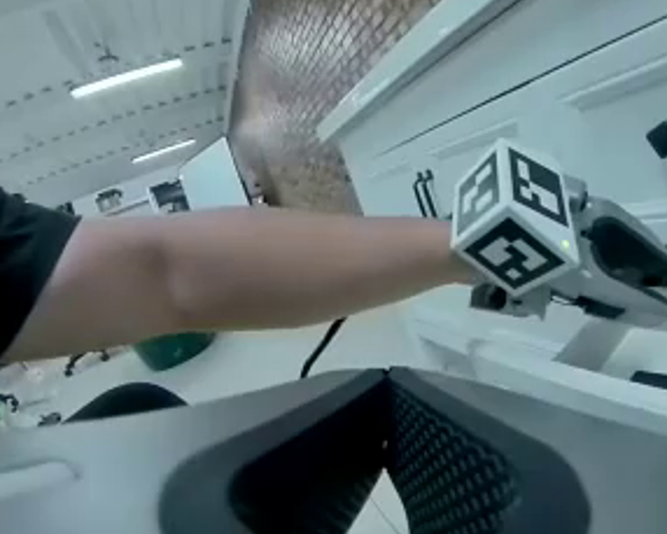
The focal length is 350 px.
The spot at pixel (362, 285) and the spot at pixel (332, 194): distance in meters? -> 2.36m
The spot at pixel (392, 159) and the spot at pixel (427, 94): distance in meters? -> 0.20m
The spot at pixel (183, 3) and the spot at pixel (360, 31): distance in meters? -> 2.48m
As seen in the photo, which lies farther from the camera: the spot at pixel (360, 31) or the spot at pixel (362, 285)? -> the spot at pixel (360, 31)
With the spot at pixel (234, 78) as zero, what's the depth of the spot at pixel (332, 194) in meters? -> -1.27m
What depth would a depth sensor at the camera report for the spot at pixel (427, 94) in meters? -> 0.52m
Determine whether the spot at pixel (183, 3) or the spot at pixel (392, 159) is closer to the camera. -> the spot at pixel (392, 159)
